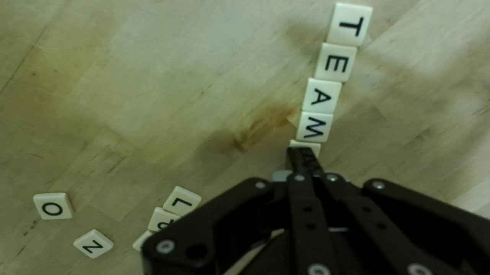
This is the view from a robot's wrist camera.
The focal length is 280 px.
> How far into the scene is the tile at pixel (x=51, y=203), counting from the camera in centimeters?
About 17.3 cm.
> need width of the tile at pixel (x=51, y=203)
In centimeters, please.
Somewhere near 2.1 cm.
